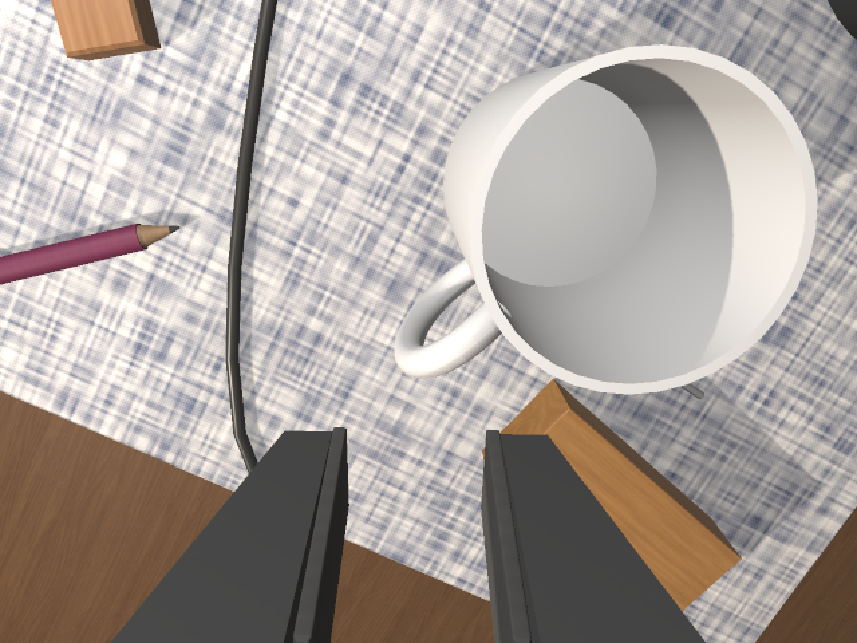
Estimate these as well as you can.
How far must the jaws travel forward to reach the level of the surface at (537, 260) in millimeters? About 198 millimetres, forward only.
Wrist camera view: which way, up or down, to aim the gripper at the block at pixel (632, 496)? Shift down, then it points at the block at pixel (632, 496).
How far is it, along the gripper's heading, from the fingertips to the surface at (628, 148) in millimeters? Approx. 207 millimetres.
